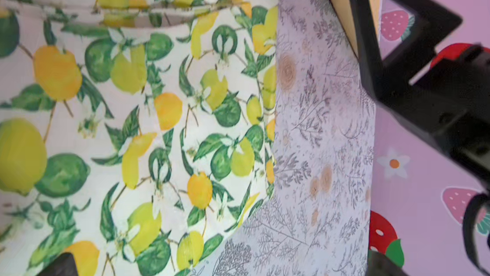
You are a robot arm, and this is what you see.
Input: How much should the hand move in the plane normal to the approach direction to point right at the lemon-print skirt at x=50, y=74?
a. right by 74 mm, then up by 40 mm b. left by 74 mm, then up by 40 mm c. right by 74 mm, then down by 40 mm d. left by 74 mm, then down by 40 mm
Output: b. left by 74 mm, then up by 40 mm
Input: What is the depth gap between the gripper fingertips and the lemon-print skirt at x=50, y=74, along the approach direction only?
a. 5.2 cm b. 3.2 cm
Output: a. 5.2 cm
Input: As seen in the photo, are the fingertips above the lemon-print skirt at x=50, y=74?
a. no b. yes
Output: a. no
